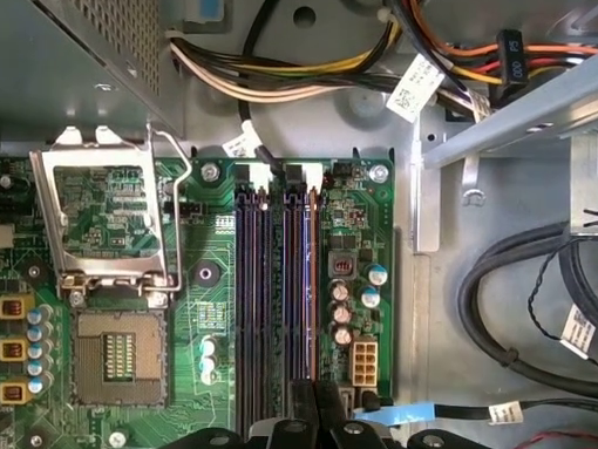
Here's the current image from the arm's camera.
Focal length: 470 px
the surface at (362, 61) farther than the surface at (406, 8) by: 0.041 m
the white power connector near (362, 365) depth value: 0.190 m
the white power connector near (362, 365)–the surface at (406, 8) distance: 0.133 m
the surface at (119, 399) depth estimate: 0.194 m
